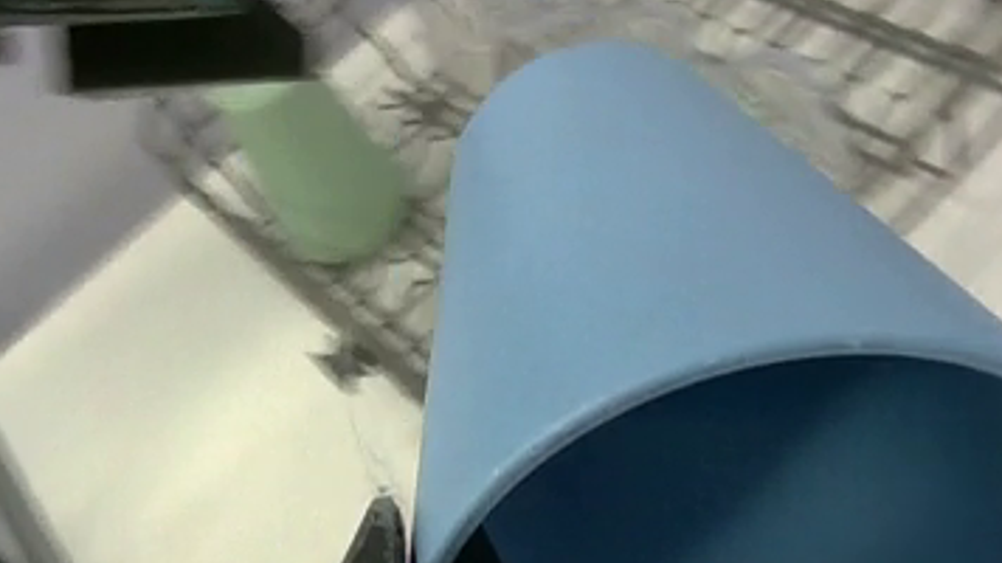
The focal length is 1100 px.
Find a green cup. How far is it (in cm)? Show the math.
Location: (311, 164)
Edge pixels: (259, 201), (360, 119)
Span in pixels = √((360 − 259)² + (201 − 119)²) = 130 px
Actual span ≈ 7.8 cm
Depth = focal length × actual span / span in pixels = 1100 × 7.8 / 130 = 66.0 cm
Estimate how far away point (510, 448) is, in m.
0.11
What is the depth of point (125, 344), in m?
0.76
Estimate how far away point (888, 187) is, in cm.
58.4
